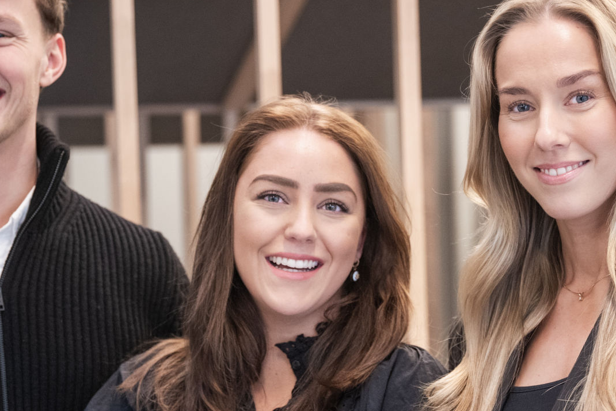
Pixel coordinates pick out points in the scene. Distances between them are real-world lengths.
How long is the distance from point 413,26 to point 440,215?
268cm

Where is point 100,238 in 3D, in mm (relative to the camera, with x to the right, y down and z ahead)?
(-392, 64, 1976)

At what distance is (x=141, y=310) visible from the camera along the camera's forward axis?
196 centimetres

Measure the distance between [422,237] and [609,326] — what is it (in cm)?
108

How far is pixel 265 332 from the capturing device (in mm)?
1757

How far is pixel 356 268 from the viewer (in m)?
1.77

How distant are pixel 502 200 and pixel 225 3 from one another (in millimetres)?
2063

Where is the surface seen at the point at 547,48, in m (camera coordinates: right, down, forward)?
(0.34, -0.22, 1.47)

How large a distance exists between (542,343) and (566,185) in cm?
26

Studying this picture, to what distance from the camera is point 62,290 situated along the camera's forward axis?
188 cm

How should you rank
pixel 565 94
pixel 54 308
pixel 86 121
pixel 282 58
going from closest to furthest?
pixel 565 94, pixel 54 308, pixel 282 58, pixel 86 121

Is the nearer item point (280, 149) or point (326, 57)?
point (280, 149)

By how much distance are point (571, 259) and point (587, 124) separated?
0.26 meters

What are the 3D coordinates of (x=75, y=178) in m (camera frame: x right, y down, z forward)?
(-1.18, -0.13, 5.34)

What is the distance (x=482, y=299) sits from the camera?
5.41 ft

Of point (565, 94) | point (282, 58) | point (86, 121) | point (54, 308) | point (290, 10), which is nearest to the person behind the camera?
point (565, 94)

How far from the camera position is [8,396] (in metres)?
1.80

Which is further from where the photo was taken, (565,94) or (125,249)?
(125,249)

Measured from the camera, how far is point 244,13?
3647mm

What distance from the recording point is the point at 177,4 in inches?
138

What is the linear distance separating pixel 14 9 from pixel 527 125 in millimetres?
953

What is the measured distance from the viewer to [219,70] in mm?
4497

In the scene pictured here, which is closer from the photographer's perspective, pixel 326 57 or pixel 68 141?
pixel 326 57
